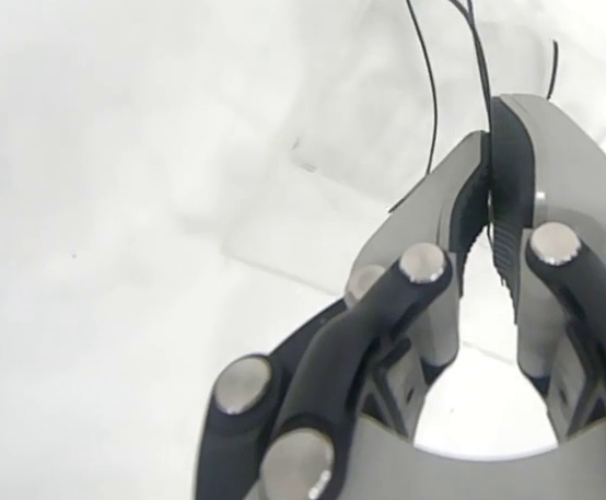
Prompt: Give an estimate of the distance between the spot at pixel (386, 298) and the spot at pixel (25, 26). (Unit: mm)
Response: 132 millimetres

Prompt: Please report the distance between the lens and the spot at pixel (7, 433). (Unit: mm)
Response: 298 millimetres

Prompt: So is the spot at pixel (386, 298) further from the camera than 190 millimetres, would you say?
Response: no

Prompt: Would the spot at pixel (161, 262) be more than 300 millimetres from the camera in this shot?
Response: no

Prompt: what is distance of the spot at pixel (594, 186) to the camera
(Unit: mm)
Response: 86 millimetres

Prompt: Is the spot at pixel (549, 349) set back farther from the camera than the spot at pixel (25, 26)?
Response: no

